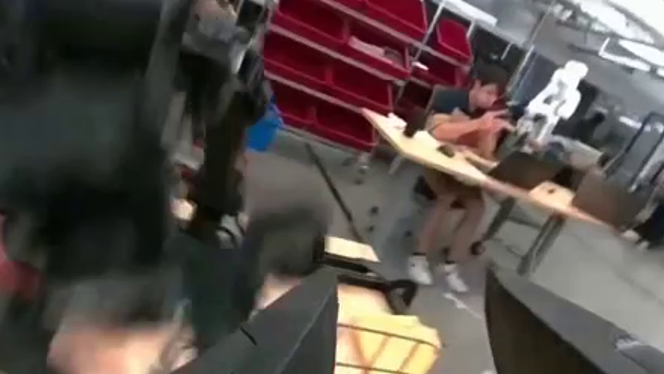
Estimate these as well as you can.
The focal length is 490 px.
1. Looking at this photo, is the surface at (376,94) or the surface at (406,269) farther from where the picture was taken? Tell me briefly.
Looks like the surface at (376,94).
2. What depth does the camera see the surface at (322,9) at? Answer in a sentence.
It's about 3.61 m away.
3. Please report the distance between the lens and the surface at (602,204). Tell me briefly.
2.95 m.
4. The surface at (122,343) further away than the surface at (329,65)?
no
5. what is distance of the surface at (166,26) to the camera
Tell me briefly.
0.22 m, roughly.
